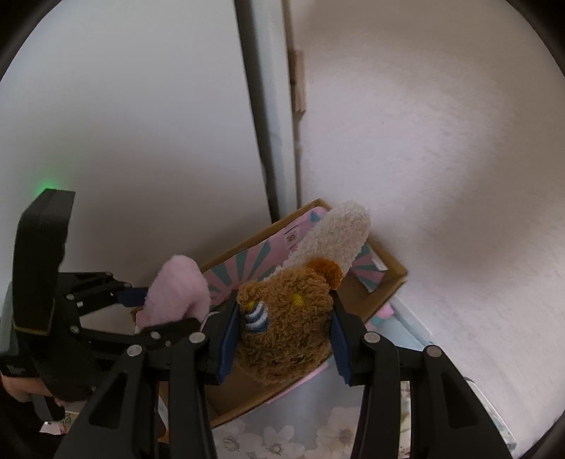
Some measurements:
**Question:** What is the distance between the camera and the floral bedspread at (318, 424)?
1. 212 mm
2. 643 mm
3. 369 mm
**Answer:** 1. 212 mm

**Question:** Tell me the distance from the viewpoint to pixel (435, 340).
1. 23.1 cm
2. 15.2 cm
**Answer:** 1. 23.1 cm

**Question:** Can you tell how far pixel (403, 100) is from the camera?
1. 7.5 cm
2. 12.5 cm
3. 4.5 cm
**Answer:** 2. 12.5 cm

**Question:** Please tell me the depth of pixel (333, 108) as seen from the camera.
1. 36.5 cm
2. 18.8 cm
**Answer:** 2. 18.8 cm

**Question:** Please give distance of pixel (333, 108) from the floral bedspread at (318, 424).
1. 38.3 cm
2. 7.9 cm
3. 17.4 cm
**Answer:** 1. 38.3 cm

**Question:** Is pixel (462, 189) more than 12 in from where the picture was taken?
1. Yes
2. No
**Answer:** 2. No

